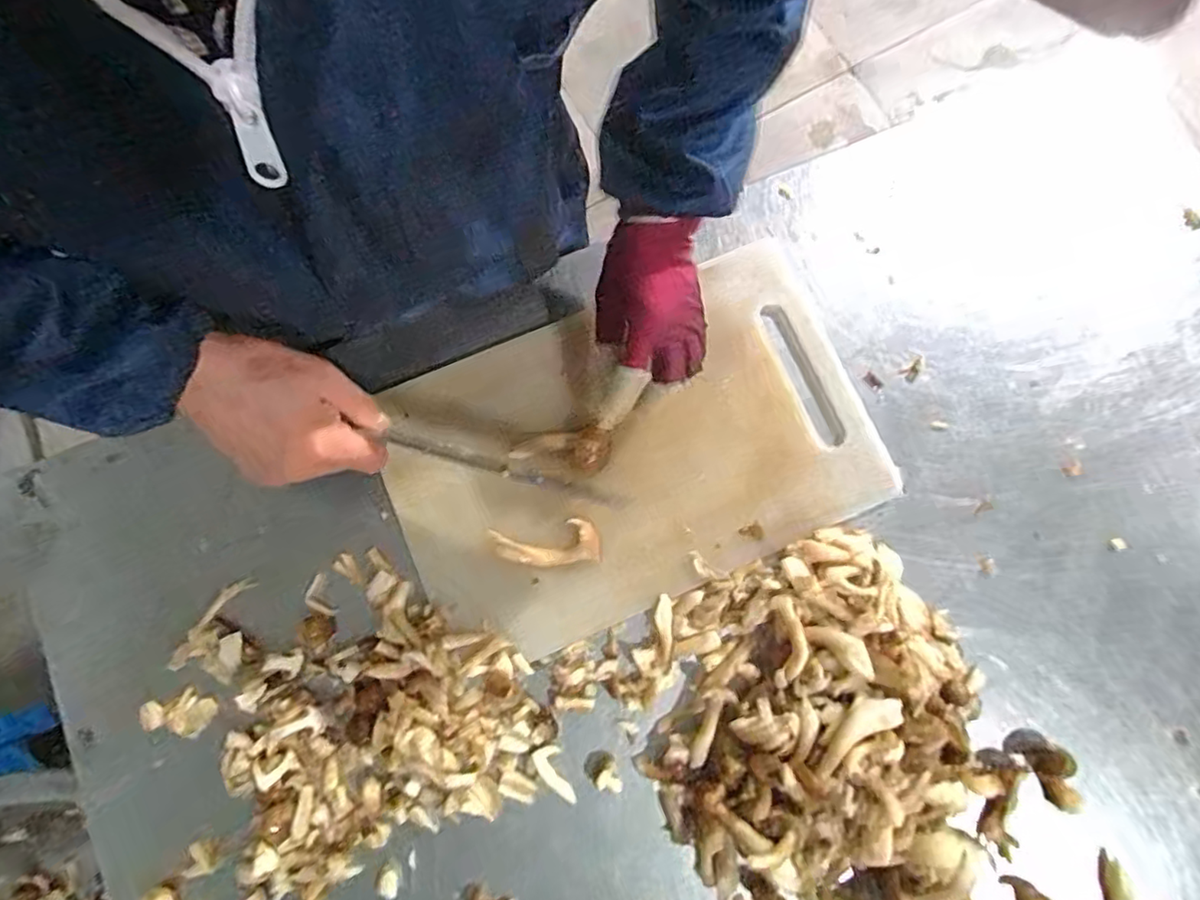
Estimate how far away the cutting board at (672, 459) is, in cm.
50.2
